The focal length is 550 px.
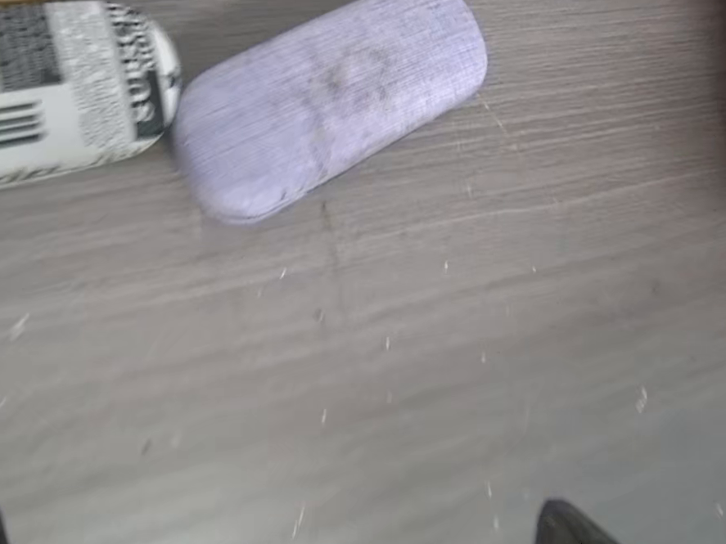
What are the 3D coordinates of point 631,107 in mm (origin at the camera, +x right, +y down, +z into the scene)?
(155, -94, 362)

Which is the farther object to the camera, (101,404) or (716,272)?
(716,272)

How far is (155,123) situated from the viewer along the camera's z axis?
19.5 centimetres

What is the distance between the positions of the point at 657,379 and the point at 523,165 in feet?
0.433

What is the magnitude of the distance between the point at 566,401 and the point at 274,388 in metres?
0.157

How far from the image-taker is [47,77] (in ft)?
0.564

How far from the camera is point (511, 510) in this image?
0.948 feet

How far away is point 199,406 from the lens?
223mm

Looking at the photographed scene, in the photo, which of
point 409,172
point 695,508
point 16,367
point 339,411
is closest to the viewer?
point 16,367

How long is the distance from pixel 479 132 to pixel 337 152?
0.362 feet

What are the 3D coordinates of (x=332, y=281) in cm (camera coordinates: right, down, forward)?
(-1.6, 0.3, 25.7)

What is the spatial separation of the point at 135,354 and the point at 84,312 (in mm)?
26

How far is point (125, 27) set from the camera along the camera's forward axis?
0.627ft

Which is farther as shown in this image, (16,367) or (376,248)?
(376,248)

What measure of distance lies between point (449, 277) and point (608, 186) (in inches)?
4.78

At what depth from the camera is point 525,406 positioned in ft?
0.985

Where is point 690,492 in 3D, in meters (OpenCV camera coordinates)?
(0.168, 0.108, 0.344)

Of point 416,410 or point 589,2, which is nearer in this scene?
point 416,410

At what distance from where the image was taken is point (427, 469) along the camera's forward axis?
270mm

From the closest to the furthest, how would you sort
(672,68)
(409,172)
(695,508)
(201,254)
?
(201,254) < (409,172) < (695,508) < (672,68)

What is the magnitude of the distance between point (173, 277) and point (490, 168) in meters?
0.177

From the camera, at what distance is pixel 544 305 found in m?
0.313

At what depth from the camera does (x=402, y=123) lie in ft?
0.796
